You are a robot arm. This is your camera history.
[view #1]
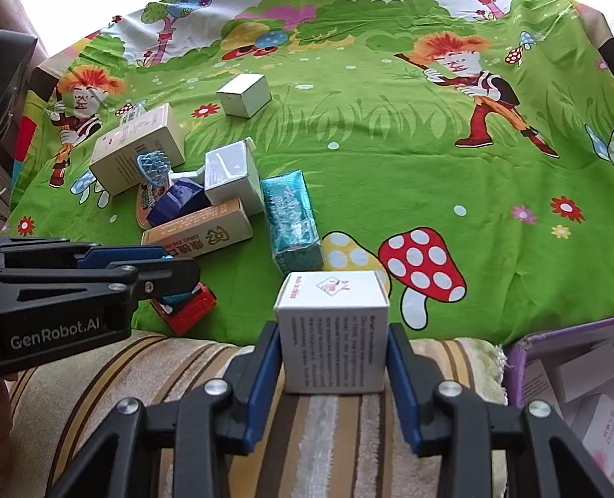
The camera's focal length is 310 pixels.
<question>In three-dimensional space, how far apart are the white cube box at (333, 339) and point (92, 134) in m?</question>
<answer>~0.511 meters.</answer>
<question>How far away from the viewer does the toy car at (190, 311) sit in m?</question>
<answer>~0.180 meters.</answer>
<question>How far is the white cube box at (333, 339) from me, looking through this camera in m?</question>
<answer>~0.107 meters.</answer>
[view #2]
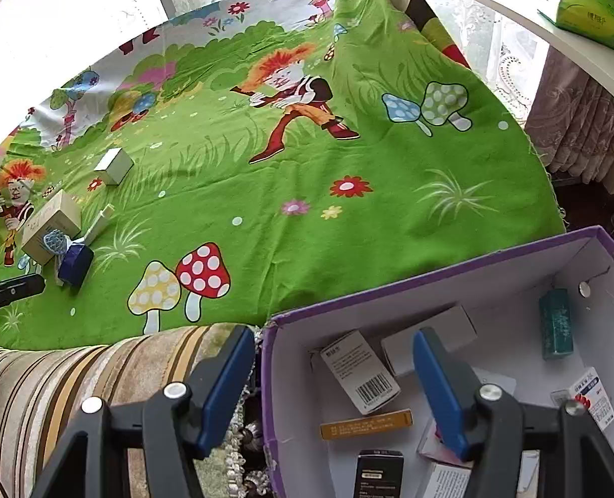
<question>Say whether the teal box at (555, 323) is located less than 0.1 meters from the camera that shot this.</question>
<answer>No.</answer>
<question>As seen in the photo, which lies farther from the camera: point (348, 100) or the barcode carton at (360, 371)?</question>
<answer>Point (348, 100).</answer>
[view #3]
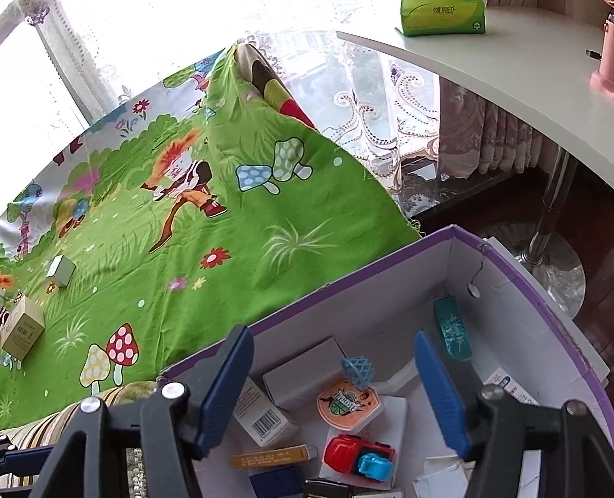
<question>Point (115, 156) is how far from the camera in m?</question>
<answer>~0.563 meters.</answer>
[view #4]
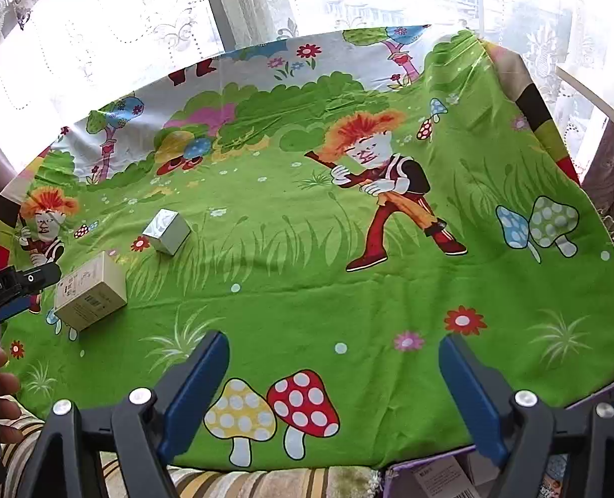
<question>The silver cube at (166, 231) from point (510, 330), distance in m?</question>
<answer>~0.373 meters.</answer>
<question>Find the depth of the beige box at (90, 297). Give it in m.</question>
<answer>~0.292 meters.</answer>
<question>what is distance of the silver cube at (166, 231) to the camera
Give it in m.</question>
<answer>~0.343 meters.</answer>
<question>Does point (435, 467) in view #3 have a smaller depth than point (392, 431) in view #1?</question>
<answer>No.</answer>
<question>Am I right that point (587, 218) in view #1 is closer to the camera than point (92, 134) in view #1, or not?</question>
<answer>Yes.</answer>
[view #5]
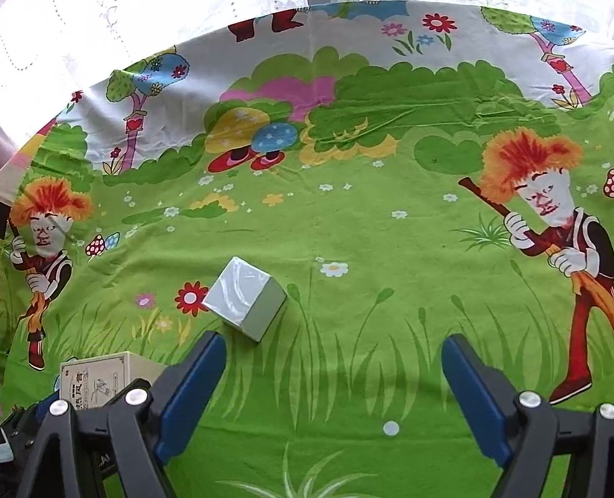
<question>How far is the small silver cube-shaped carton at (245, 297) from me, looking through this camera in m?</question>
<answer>~0.205 meters.</answer>
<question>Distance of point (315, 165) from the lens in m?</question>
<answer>~0.318 meters.</answer>
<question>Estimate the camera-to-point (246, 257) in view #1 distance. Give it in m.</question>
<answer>~0.219 meters.</answer>
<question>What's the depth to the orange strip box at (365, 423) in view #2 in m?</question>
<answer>~0.226 meters.</answer>
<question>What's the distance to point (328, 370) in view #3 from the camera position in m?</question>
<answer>~0.272 meters.</answer>
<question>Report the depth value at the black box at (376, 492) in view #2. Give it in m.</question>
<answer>~0.187 meters.</answer>
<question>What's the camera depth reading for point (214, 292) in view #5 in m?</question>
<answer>~0.214 meters.</answer>
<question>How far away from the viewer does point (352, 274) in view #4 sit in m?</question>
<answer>~0.284 meters.</answer>
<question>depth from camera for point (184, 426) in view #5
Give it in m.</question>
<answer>~0.074 meters.</answer>
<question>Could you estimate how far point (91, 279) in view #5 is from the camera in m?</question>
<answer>~0.303 meters.</answer>
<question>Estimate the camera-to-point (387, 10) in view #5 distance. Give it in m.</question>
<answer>~0.307 meters.</answer>
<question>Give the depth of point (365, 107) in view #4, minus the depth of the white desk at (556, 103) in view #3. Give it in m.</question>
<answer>0.247 meters.</answer>
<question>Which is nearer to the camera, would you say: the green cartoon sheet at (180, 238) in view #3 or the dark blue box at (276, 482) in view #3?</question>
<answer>The dark blue box.</answer>
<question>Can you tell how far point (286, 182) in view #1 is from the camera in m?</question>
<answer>~0.214 meters.</answer>
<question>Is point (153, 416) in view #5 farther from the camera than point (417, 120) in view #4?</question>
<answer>No.</answer>
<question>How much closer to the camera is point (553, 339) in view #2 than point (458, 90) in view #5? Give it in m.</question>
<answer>0.066 meters.</answer>
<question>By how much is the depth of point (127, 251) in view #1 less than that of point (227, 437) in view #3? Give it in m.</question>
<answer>0.124 meters.</answer>
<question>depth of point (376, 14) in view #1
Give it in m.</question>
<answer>~0.387 meters.</answer>
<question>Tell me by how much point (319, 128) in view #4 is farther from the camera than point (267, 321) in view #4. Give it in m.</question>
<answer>~0.162 meters.</answer>
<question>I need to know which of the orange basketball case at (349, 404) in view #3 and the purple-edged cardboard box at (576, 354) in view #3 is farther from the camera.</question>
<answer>The orange basketball case.</answer>
